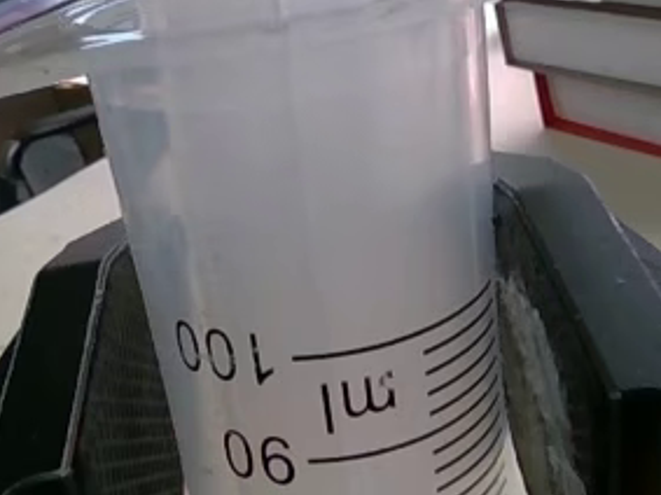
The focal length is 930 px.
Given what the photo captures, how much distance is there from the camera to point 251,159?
0.073 metres

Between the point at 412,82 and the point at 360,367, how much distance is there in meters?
0.024

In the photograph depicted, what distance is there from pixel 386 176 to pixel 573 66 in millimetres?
430

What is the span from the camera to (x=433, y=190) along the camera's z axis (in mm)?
78

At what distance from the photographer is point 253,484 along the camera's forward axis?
8.5 centimetres

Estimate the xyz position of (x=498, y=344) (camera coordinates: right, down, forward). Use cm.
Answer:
(1.5, 0.9, 8.9)

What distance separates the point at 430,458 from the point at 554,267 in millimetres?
22

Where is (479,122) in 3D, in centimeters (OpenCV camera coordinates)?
(1.3, -1.1, 8.3)

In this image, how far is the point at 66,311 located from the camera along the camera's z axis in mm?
78

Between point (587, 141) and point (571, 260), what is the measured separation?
0.440 metres

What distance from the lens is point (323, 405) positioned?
0.081 m

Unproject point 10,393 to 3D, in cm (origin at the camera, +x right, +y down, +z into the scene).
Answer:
(-2.4, 1.1, 6.9)

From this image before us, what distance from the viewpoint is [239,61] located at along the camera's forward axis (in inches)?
2.76

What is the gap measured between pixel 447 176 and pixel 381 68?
0.012 metres

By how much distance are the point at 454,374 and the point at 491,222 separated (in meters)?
0.014

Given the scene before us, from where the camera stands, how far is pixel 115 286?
8.3 cm

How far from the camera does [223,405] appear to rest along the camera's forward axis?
0.083 meters

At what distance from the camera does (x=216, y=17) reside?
7.0cm
